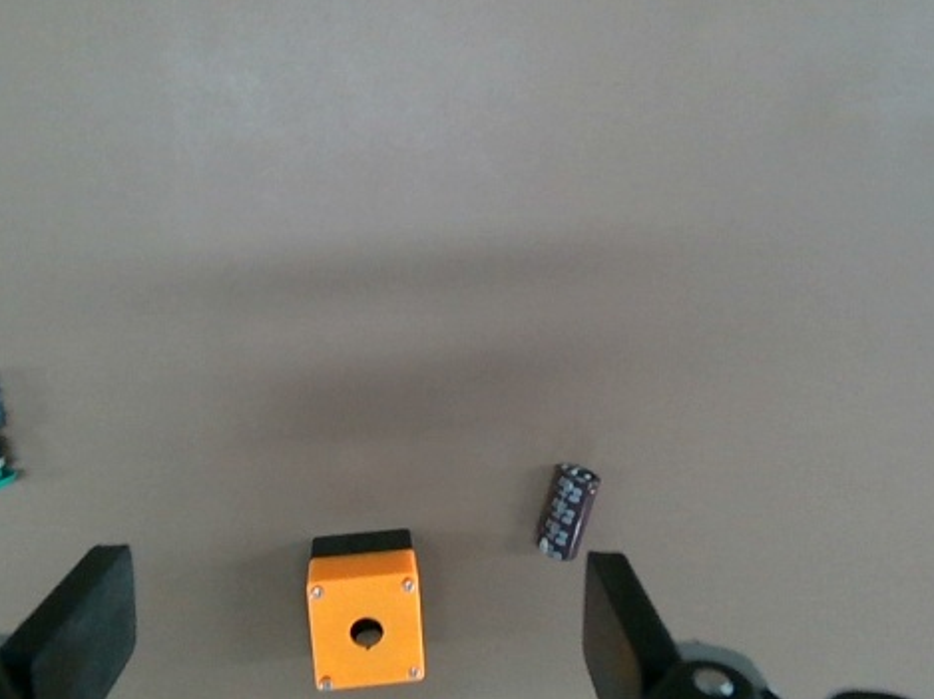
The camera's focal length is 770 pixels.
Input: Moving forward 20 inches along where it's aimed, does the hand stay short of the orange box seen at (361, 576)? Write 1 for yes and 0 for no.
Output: 0
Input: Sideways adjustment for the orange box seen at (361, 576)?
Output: Left: 2.2 centimetres.
